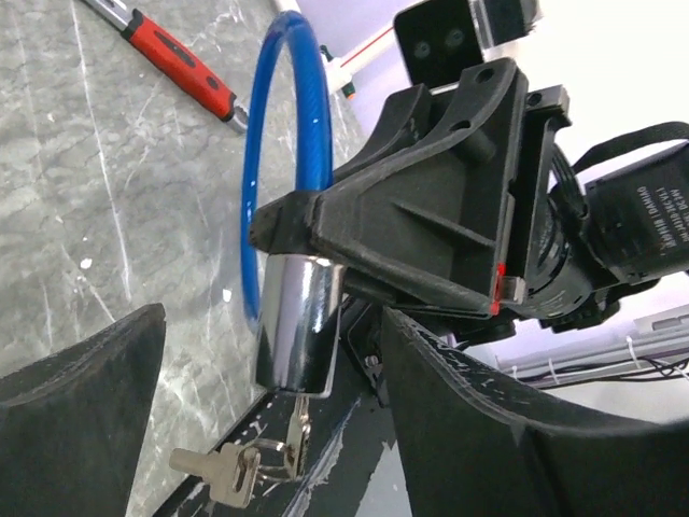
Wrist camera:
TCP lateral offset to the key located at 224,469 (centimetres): left 1.3
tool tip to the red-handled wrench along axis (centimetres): 27.8
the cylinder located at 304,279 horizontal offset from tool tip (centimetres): right 1.0
